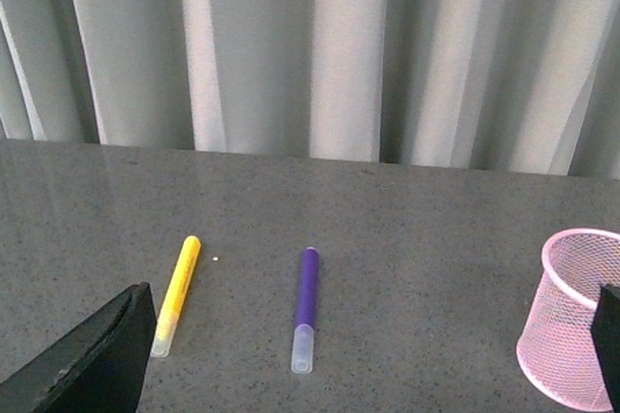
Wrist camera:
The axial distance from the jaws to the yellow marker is 10 inches.
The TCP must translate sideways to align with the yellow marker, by 5 inches left.
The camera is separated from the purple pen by 17 inches.
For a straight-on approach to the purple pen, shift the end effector 1 inch left and 9 inches down.
